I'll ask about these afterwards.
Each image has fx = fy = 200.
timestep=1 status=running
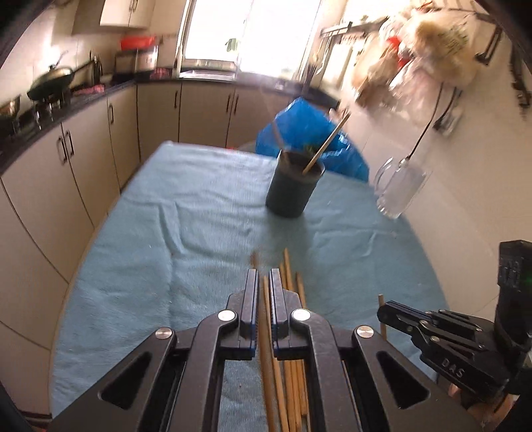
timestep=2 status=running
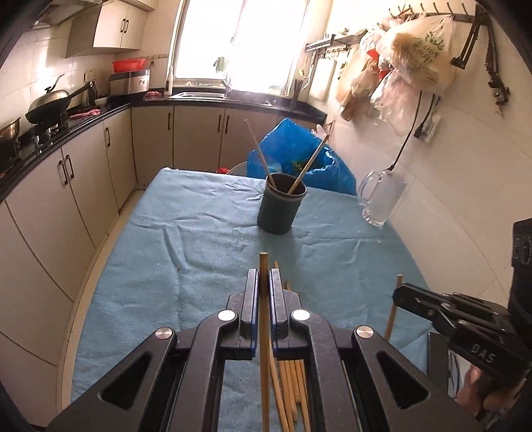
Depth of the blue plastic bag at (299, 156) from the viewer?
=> 83.5 cm
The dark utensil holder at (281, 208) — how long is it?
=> 12.5 cm
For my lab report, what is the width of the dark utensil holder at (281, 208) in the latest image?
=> 7.1 cm
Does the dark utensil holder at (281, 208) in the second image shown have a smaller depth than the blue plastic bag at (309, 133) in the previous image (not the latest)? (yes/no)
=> Yes
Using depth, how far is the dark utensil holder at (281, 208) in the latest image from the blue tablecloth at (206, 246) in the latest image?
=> 15.2 cm
